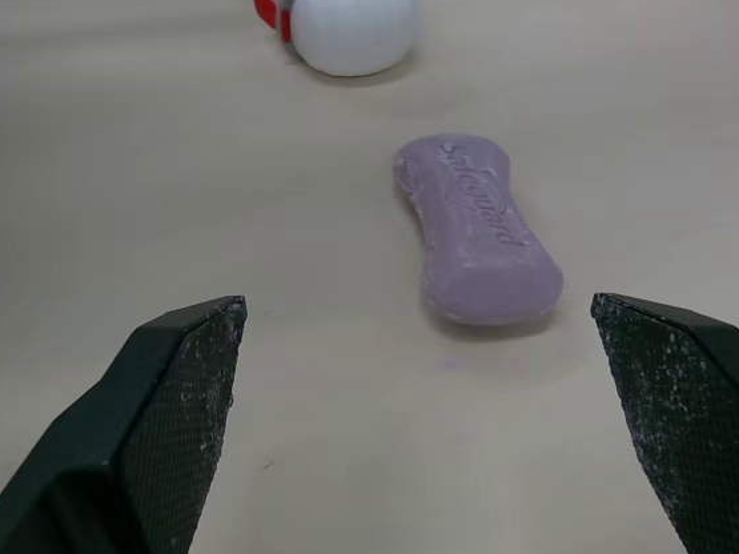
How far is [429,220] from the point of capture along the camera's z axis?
0.187 m

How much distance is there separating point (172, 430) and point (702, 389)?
7.2cm

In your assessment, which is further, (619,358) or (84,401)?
(619,358)

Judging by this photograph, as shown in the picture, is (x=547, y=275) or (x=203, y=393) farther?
(x=547, y=275)

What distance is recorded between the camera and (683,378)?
0.075 metres

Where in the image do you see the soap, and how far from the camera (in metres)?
(480, 227), 0.176 metres

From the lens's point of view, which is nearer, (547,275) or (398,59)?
(547,275)

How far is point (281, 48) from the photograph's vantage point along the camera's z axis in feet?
0.950

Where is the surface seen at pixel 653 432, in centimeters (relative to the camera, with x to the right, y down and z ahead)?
(4.6, 2.5, 8.3)

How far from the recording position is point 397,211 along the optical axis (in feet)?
0.692

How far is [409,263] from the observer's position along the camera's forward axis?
0.634 ft

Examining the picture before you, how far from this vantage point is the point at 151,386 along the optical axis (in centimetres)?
6.4

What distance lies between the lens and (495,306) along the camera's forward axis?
0.550ft

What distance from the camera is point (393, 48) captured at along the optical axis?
0.884ft

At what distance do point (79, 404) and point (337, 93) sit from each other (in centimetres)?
22.9

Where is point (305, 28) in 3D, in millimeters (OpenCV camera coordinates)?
(-32, -126, 263)

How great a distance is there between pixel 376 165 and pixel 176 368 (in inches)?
6.75

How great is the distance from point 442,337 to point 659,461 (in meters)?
0.093
